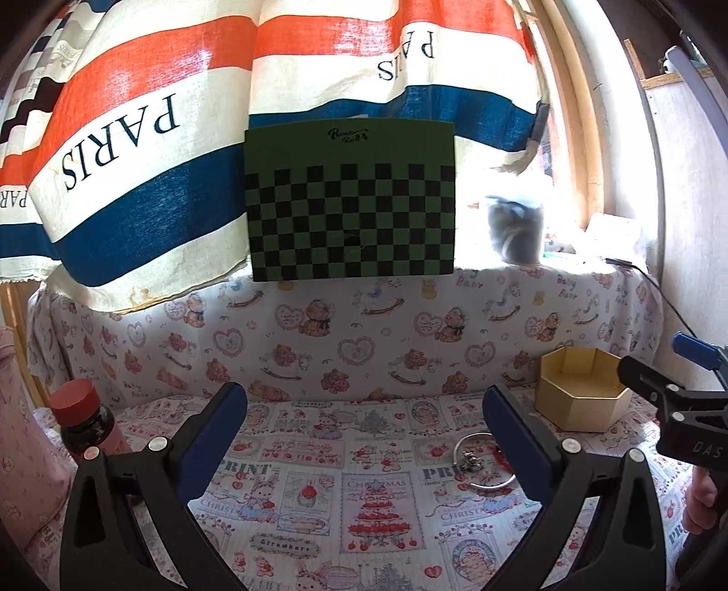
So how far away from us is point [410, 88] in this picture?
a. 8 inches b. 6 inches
a
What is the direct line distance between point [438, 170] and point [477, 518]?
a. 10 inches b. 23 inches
a
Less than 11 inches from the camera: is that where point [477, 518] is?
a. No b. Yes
b
